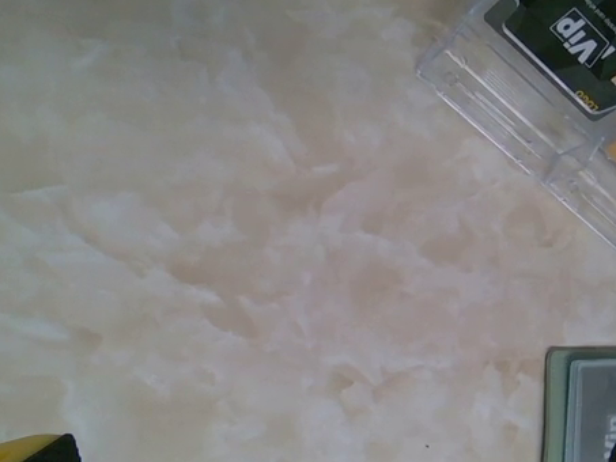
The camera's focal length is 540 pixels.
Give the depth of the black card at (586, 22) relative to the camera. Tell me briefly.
I'd say 254 millimeters.
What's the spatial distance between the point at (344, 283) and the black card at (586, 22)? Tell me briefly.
The distance is about 171 millimeters.
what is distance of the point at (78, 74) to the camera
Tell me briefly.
The camera is 246 millimeters from the point at (78, 74).
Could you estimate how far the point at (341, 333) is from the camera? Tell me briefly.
269 millimeters, roughly.
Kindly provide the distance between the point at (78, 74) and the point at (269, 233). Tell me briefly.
Best guess: 110 millimeters.
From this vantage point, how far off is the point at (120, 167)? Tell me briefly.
Looks like 247 millimeters.
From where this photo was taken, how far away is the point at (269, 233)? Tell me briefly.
263 millimeters from the camera.
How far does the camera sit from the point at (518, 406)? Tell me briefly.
The camera is 294 millimeters from the point at (518, 406).
